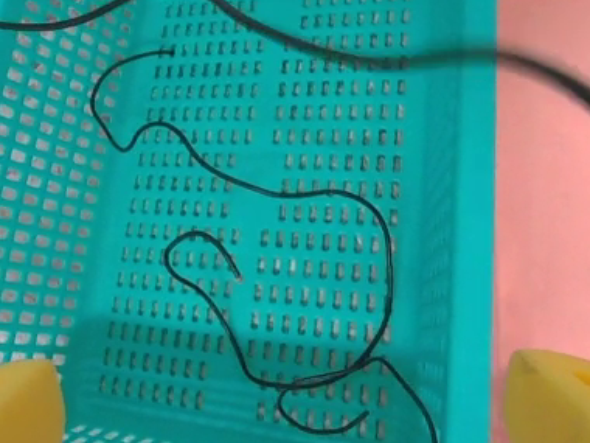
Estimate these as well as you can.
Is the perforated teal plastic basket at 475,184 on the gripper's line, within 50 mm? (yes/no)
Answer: No
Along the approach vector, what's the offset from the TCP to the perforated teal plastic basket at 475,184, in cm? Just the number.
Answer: 12.3
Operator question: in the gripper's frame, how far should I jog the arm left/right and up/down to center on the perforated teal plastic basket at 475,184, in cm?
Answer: 7.1 to the right, 3.1 down
